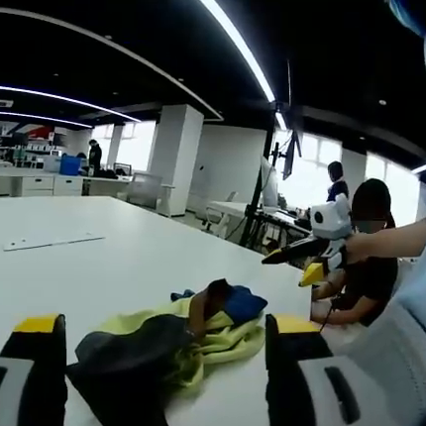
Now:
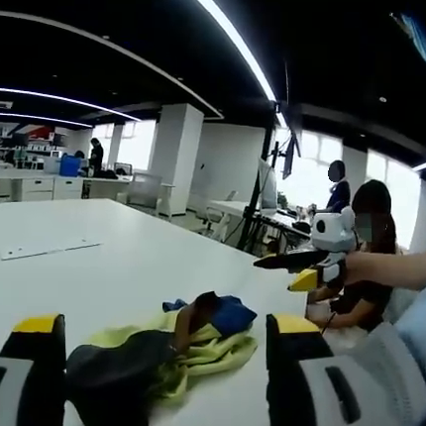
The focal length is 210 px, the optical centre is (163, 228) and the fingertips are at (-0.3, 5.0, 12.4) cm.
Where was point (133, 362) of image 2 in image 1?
[150, 347]
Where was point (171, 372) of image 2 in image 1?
[187, 361]
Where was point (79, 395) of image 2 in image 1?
[91, 385]
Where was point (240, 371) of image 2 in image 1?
[253, 360]
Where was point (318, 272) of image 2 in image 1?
[323, 264]
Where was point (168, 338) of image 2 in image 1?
[184, 324]
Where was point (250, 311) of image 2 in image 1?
[261, 299]
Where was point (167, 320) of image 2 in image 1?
[181, 306]
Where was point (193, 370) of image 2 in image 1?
[209, 357]
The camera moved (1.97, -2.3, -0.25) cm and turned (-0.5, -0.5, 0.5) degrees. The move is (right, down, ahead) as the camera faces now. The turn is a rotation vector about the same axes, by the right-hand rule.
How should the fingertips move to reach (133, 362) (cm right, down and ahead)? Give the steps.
Match in image 1: (150, 347)
Lens distortion: too large to triangulate
Depth: about 17.1 cm
Right of the camera: about -2.9 cm
Down from the camera: about 13.0 cm
Offset = (right, down, depth) - fingertips = (-2.9, 13.0, 17.1) - (-0.3, 5.0, 12.4) = (-2.6, 8.0, 4.7) cm
Would the fingertips close on that exact spot? no
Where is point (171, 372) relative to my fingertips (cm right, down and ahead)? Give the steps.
Match in image 1: (187, 361)
Lens distortion: too large to triangulate
Depth: about 20.5 cm
Right of the camera: about 1.0 cm
Down from the camera: about 17.1 cm
Offset = (right, down, depth) - fingertips = (1.0, 17.1, 20.5) - (-0.3, 5.0, 12.4) = (1.3, 12.1, 8.1) cm
Would the fingertips close on that exact spot? no
